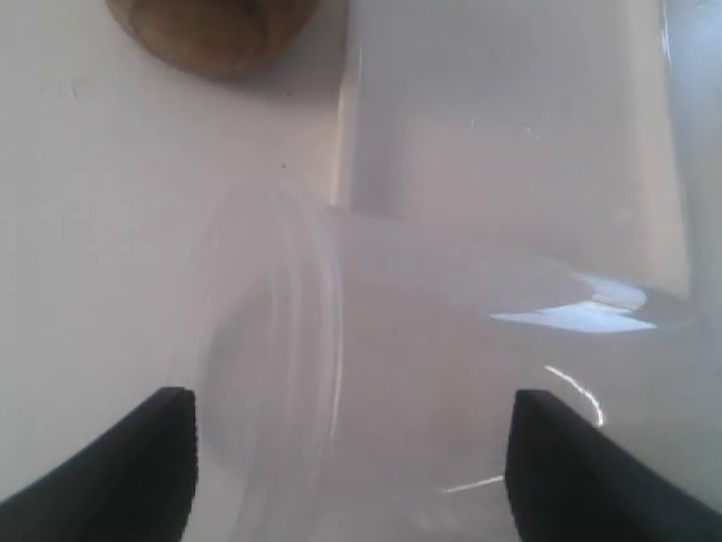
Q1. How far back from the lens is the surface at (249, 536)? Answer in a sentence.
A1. It's roughly 17.6 cm from the lens.

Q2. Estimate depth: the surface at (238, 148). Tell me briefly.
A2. Roughly 20.1 cm from the viewpoint.

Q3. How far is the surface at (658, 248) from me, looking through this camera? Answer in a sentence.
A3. The depth is 26.5 cm.

